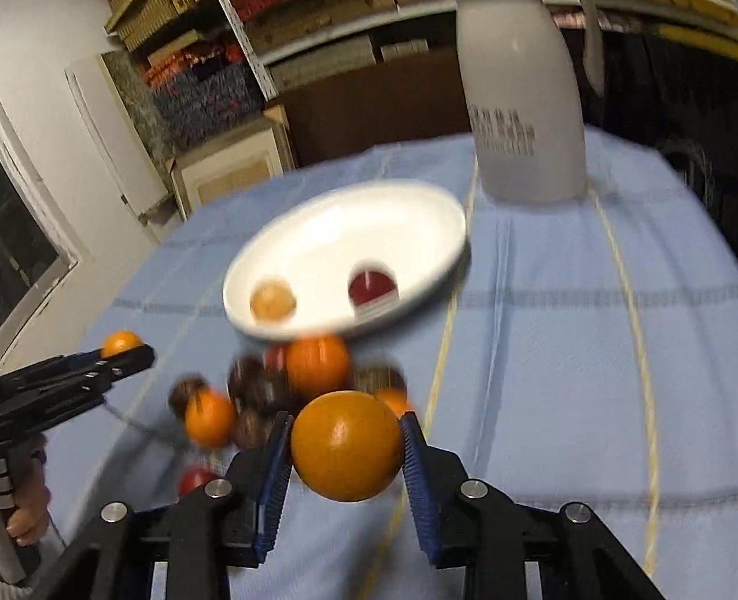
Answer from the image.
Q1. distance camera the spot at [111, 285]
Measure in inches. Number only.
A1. 47.4

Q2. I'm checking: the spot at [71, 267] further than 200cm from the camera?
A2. No.

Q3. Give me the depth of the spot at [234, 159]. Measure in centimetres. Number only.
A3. 127.2

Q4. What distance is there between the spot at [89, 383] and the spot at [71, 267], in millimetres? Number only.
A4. 1431

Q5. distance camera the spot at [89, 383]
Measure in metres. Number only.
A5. 0.153

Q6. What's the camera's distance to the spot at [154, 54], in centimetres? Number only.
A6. 112.3

